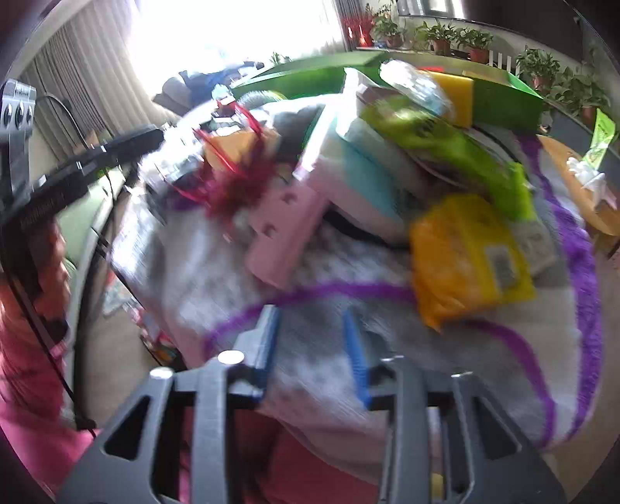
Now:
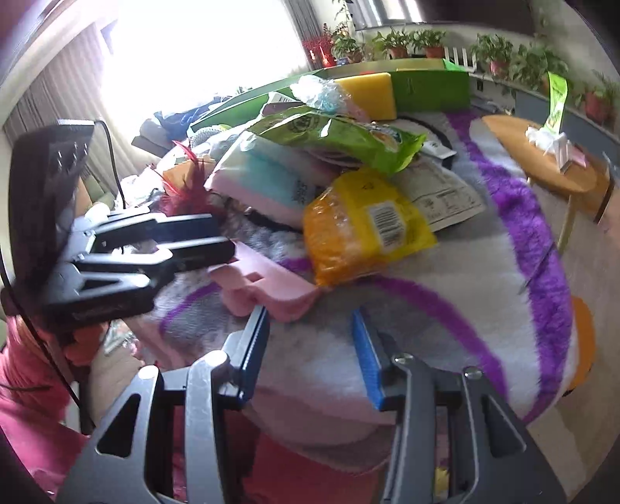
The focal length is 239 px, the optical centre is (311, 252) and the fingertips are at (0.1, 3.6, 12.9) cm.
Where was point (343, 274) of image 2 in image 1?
[455, 317]
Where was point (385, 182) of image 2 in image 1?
[497, 219]
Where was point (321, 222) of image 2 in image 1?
[436, 251]
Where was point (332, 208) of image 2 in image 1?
[448, 238]
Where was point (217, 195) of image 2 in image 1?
[283, 182]
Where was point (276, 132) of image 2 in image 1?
[397, 131]
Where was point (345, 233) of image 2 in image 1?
[466, 274]
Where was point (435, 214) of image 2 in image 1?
[530, 260]
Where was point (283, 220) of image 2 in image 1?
[375, 231]
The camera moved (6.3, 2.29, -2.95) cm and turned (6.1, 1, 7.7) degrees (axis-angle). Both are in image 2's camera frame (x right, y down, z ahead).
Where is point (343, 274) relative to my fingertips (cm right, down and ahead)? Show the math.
In image 1: (455, 317)
Lens distortion: too large to triangulate
Estimated depth ≈ 13.6 cm
Right of the camera = (x − centre x) × depth / focal length = (343 − 311) × 13.6 / 239 = 1.8 cm
Down from the camera = (y − centre y) × depth / focal length = (274 − 252) × 13.6 / 239 = 1.3 cm
Offset = (right, down, depth) − fingertips = (1.8, 1.3, 13.6) − (0.1, 3.6, 12.9) = (1.7, -2.3, 0.7) cm
Between the fingers? no
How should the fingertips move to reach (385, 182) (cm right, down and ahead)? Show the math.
In image 1: (497, 219)
Lens distortion: too large to triangulate
Estimated depth ≈ 15.0 cm
Right of the camera ≈ 5.0 cm
Down from the camera ≈ -4.7 cm
Offset = (right, down, depth) − fingertips = (5.0, -4.7, 15.0) − (0.1, 3.6, 12.9) = (4.9, -8.3, 2.1) cm
Between the fingers? no
